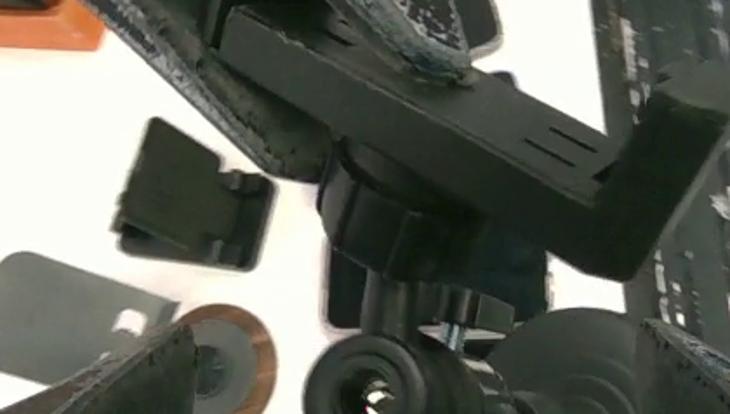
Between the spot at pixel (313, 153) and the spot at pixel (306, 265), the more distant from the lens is the spot at pixel (306, 265).
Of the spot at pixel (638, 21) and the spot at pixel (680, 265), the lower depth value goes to the spot at pixel (680, 265).
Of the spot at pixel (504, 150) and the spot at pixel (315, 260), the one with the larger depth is the spot at pixel (315, 260).
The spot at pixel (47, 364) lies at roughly four hundred twenty-seven millimetres from the camera.
